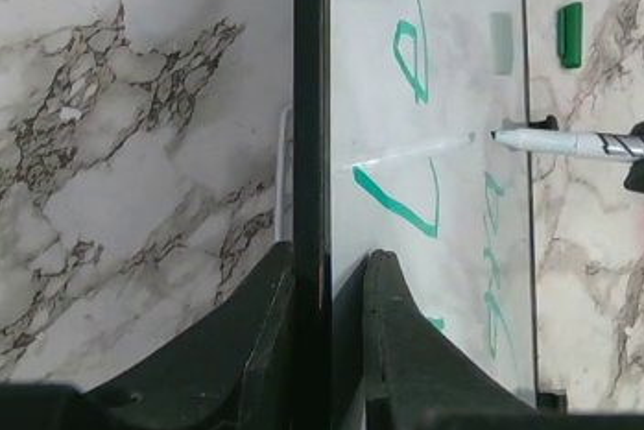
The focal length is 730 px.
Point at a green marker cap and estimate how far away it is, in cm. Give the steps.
Location: (569, 34)
Opposite edges: (569, 4), (569, 69)
Apparent span = 69 - 4 = 65 px
True span ~ 4.1 cm
Depth = focal length * true span / apparent span = 730 * 4.1 / 65 = 46.0 cm
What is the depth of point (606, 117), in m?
0.474
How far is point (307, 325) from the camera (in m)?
0.121
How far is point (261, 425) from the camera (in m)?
0.087
